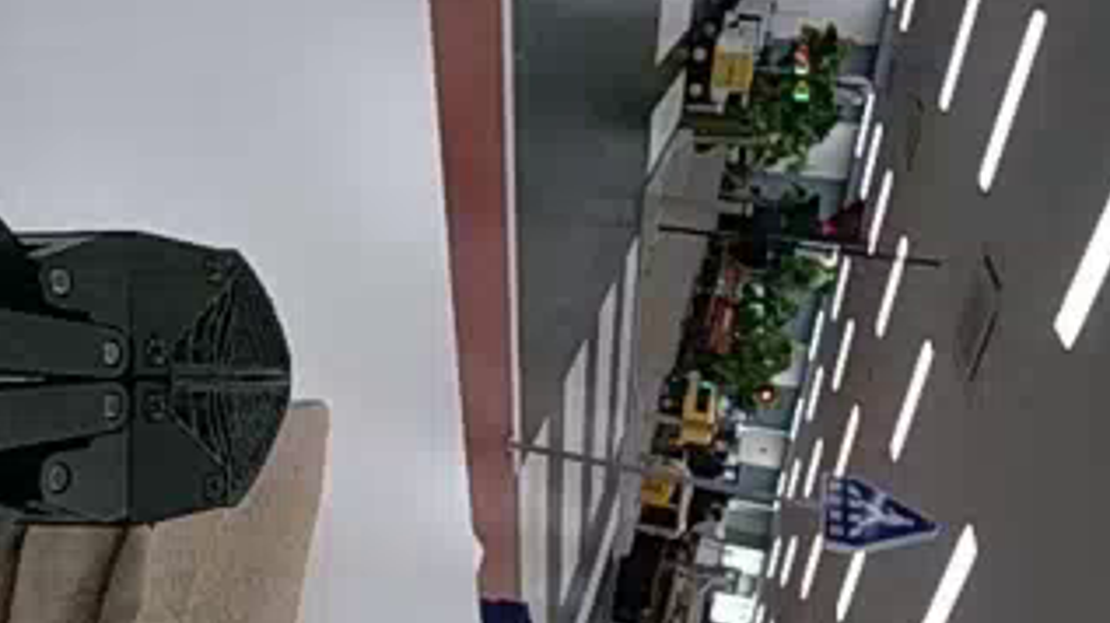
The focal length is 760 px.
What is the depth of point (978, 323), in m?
5.26
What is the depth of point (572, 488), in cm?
527.0
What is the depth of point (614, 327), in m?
5.80
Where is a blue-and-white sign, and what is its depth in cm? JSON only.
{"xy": [870, 523], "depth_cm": 329.5}
